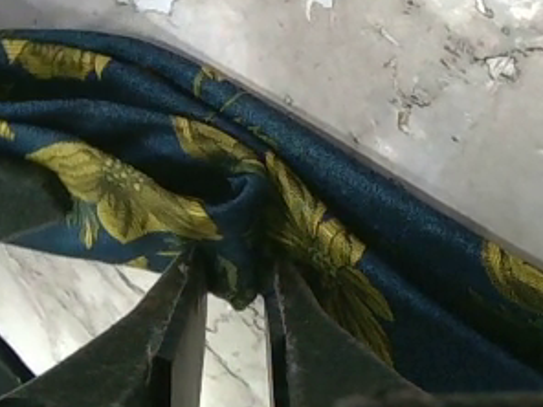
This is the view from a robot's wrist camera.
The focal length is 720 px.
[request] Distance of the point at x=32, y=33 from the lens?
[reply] 15.3 cm.
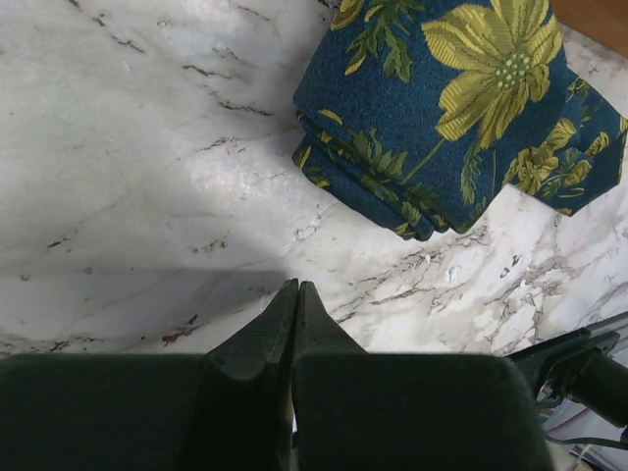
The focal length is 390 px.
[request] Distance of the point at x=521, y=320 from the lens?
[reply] 31.2 cm.
